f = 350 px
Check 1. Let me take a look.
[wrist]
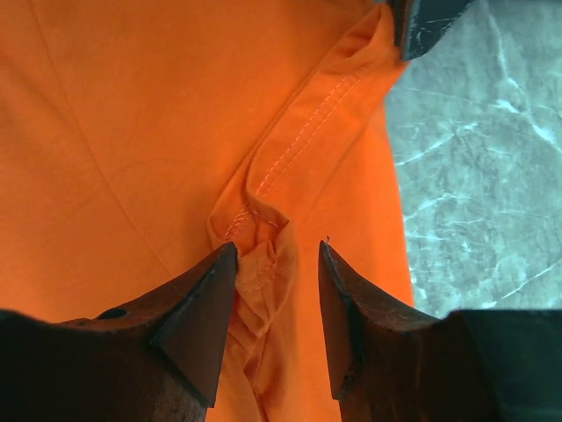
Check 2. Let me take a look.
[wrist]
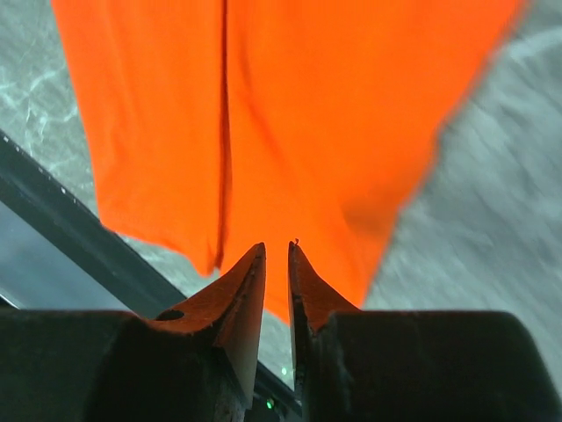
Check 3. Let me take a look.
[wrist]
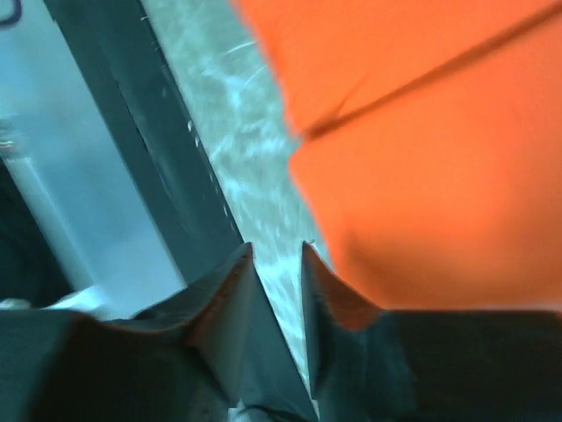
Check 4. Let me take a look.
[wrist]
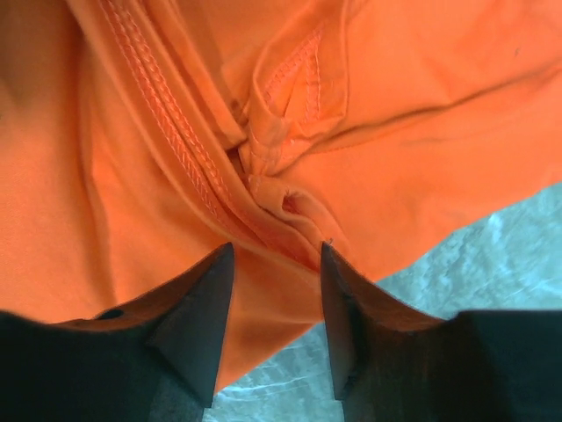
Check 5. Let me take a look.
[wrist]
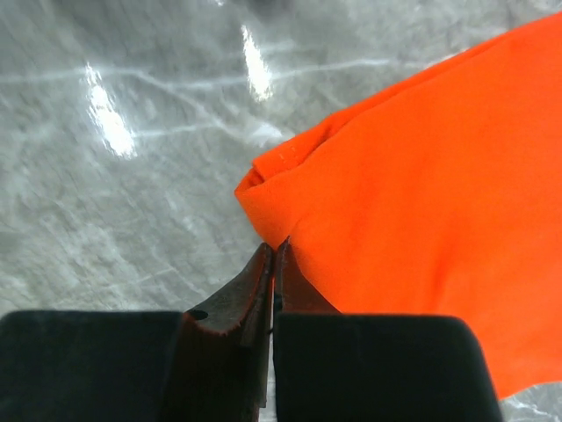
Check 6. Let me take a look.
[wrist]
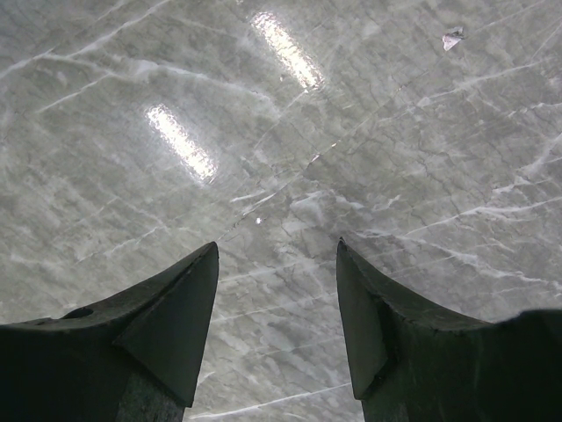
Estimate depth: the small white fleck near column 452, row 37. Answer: 20.0 cm or so.
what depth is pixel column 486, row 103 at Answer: Pixel column 486, row 103 sits about 20.7 cm away.
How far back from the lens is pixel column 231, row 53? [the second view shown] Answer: Maybe 16.2 cm.
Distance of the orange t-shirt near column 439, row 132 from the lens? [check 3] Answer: 13.3 cm from the camera.
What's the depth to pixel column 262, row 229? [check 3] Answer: Roughly 23.2 cm.
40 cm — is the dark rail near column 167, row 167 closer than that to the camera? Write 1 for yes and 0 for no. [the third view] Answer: 1
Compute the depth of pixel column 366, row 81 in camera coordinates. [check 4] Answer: Looks like 15.7 cm.
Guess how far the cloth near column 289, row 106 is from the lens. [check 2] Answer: That's 16.6 cm.
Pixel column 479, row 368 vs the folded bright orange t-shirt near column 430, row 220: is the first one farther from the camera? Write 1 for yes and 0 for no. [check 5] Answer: 0
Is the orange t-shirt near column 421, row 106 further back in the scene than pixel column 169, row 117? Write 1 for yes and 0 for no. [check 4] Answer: 1
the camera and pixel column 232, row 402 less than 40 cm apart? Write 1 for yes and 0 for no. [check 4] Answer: 1
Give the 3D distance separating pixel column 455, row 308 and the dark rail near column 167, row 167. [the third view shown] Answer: Looks like 22.3 cm.
